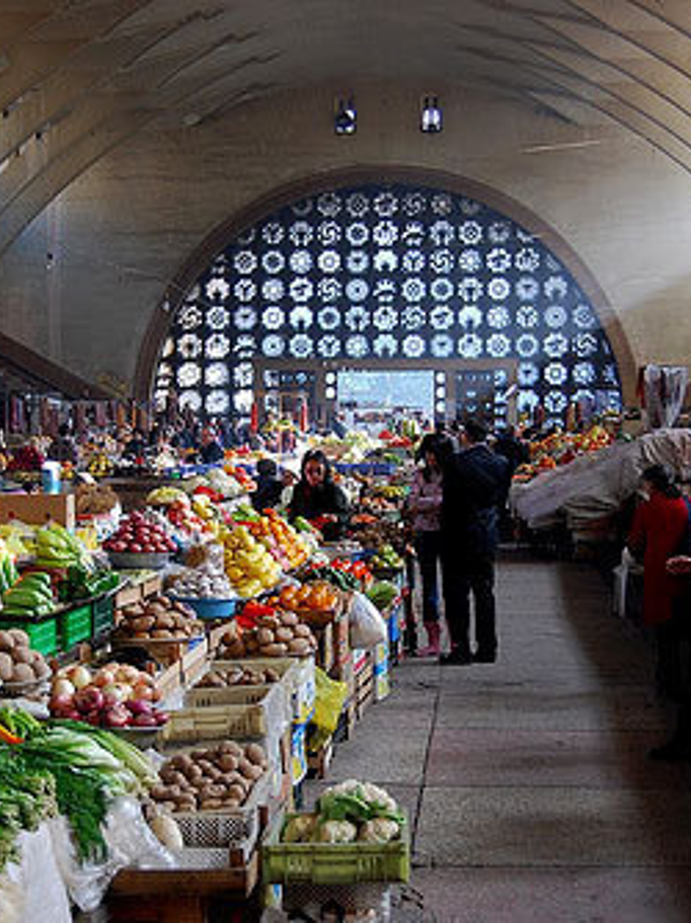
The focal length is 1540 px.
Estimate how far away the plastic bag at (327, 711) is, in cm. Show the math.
Edge pixels: (326, 672), (320, 745)
Real size ≈ 32.3 cm
Size in pixels = √((326 − 320)² + (745 − 672)²) = 73 px
Distance = focal length × real size ÷ size in pixels = 1540 × 32.3 ÷ 73 = 681.4 cm
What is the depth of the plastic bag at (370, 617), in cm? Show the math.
Edge pixels: (364, 594), (369, 650)
Real size ≈ 29.7 cm
Size in pixels = √((369 − 364)² + (650 − 594)²) = 56 px
Distance = focal length × real size ÷ size in pixels = 1540 × 29.7 ÷ 56 = 816.8 cm
